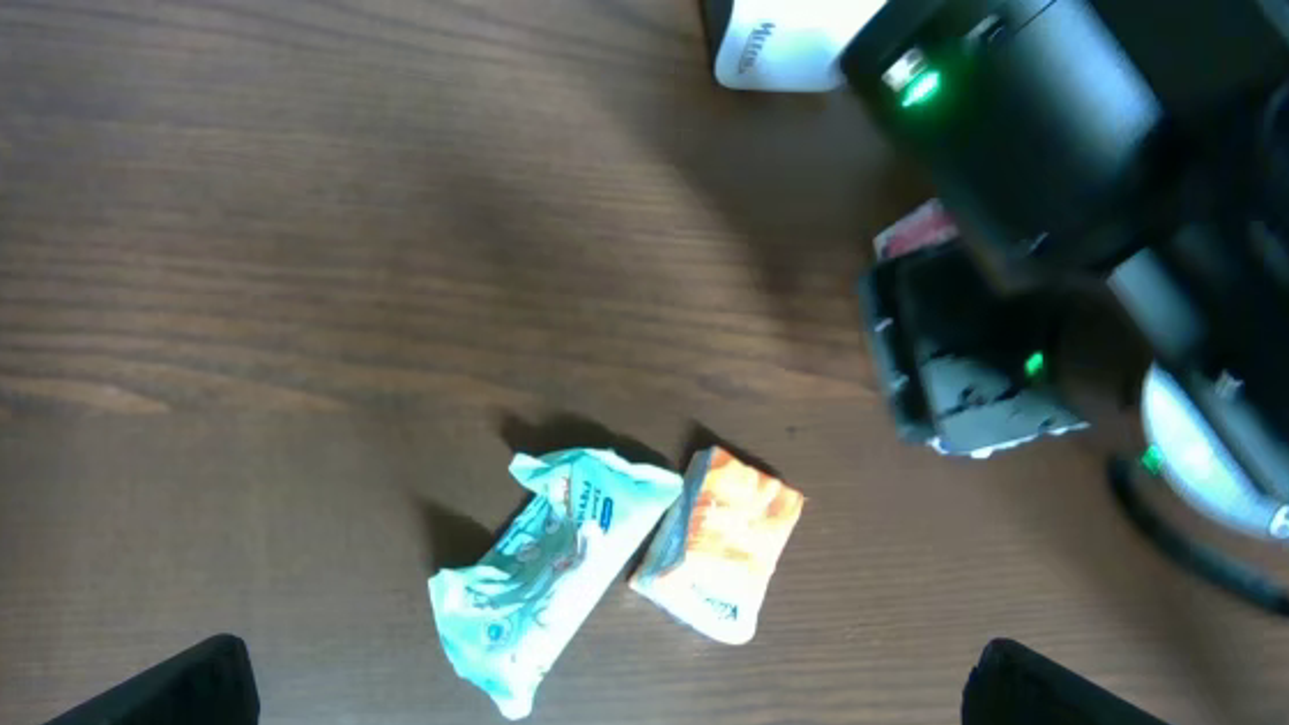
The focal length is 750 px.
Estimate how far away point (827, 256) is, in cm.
41.4
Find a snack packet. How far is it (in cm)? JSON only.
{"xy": [516, 601], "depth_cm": 29.5}
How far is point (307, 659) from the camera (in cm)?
30.6
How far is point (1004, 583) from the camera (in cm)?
38.4
